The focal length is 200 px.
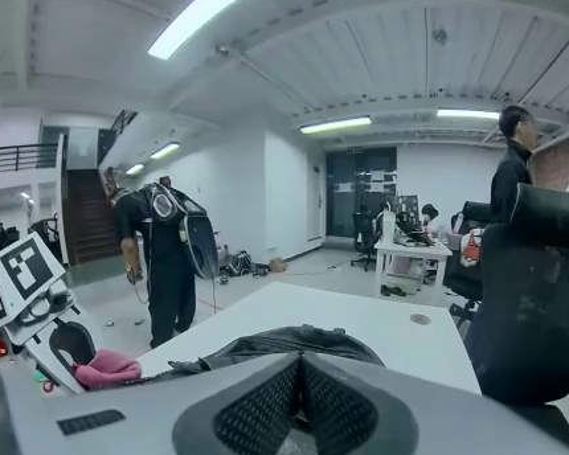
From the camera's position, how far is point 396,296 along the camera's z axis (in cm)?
213.2

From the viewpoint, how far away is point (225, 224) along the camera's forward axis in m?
3.786

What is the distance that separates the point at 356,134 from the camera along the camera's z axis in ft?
12.774

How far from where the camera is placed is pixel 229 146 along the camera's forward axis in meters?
3.606

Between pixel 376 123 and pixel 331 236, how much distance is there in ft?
9.203

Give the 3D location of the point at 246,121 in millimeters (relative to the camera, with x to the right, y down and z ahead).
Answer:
(-672, -1869, 3358)

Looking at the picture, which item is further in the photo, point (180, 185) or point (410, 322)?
point (180, 185)

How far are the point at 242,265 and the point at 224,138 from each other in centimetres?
240.9

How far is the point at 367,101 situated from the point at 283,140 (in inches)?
62.38

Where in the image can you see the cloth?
[109, 367]

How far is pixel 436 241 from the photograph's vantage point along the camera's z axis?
140.4 centimetres

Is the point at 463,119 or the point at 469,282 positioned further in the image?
the point at 463,119

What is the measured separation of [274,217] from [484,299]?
10.516 feet

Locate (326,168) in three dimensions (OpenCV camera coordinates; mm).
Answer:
(1038, -1514, 4979)

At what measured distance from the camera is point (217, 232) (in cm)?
379.2

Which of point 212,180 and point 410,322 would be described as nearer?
point 410,322

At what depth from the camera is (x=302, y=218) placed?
4263mm

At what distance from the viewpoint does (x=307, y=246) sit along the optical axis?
450.0cm
